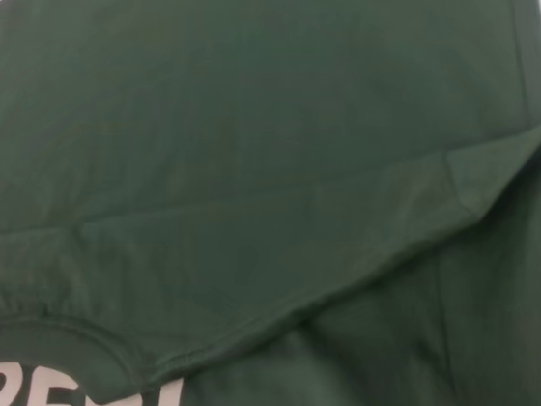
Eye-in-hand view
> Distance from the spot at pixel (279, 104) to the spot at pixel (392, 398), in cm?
16.2
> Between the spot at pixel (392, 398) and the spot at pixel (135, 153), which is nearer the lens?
spot at pixel (392, 398)
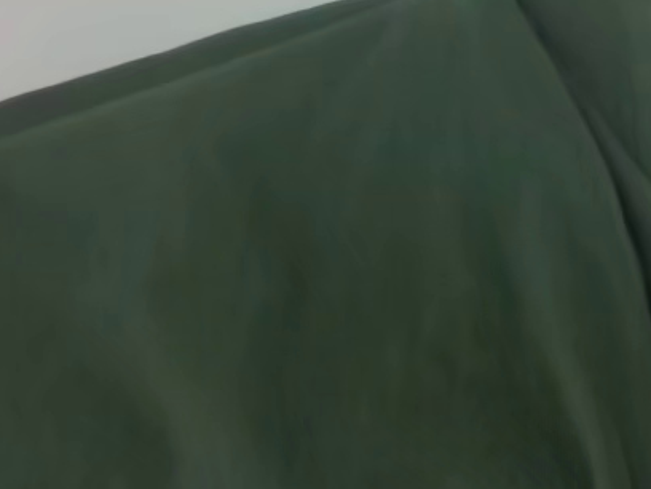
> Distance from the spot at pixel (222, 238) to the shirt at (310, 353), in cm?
5.1
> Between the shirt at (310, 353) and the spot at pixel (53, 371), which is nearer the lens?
shirt at (310, 353)
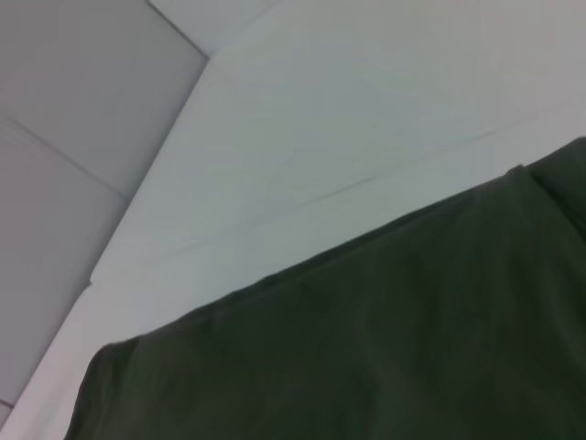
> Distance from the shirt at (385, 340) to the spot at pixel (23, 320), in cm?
70.1
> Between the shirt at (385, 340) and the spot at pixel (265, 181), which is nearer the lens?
shirt at (385, 340)
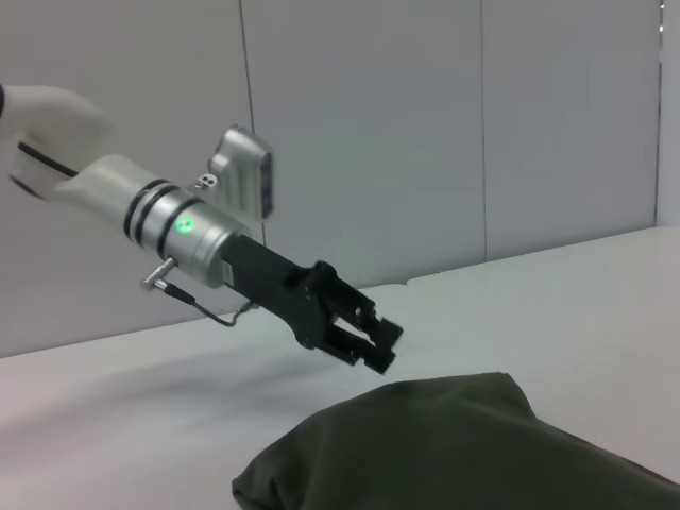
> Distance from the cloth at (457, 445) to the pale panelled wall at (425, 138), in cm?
62.4
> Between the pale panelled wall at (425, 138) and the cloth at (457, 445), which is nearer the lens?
cloth
